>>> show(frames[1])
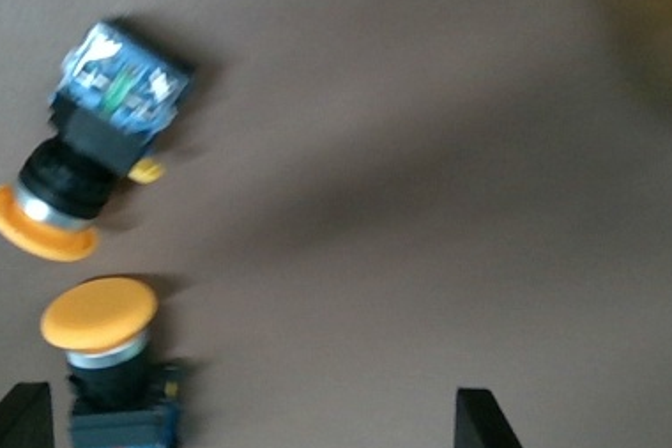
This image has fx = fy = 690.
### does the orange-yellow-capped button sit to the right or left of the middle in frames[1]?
Left

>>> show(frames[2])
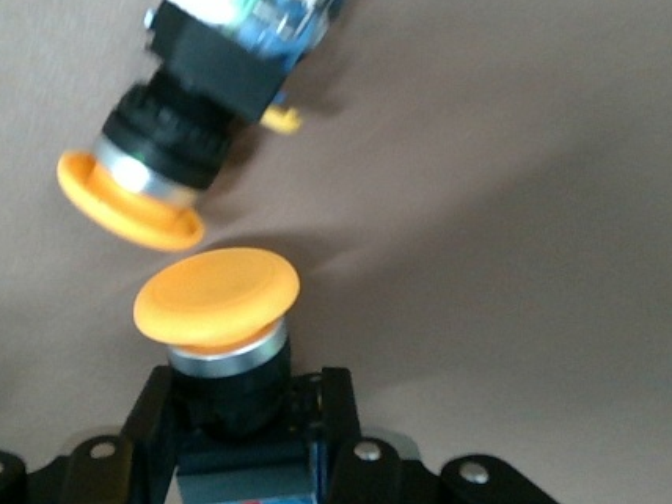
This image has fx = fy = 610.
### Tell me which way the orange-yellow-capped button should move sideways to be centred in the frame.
Right

